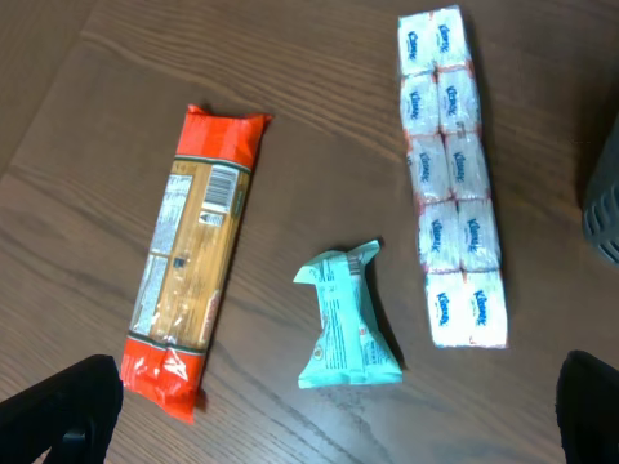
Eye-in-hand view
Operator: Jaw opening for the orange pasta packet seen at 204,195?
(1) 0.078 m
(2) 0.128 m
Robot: (1) 0.078 m
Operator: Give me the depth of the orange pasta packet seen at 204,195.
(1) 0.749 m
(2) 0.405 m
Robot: (2) 0.405 m
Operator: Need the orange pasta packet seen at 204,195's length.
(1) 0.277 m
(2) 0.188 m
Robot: (1) 0.277 m
